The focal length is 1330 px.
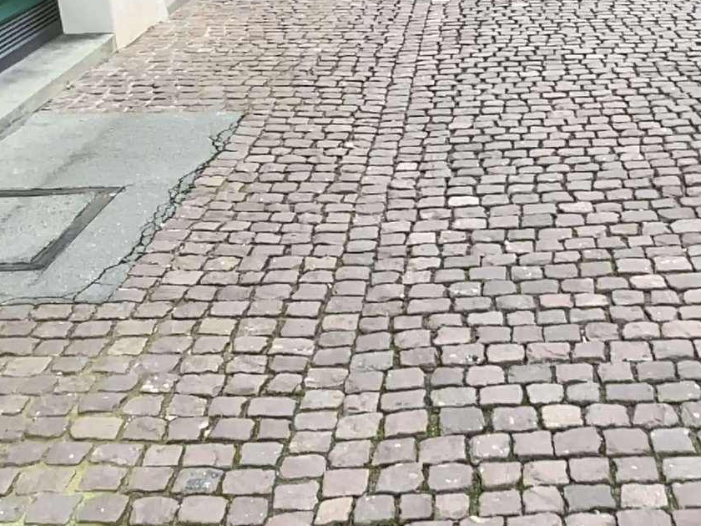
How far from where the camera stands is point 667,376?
3.15 meters

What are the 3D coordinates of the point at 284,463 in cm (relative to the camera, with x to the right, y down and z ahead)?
(-14, 43, 295)

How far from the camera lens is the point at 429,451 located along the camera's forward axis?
2.94m

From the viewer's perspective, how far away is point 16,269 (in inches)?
161

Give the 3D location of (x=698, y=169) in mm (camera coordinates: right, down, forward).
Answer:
(1207, -321, 4529)

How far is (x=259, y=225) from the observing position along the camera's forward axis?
4328 millimetres

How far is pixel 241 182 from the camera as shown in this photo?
473 centimetres

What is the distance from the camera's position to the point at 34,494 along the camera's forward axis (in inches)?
114

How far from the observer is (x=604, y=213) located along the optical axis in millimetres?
4207

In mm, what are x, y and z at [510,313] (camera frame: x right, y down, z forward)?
(428, 135, 3562)

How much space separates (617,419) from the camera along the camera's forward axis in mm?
2977

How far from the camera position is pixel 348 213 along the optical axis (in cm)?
438
